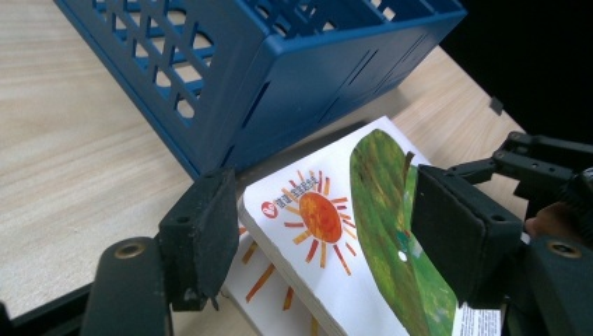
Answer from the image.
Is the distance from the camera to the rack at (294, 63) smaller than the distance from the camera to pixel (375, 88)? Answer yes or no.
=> yes
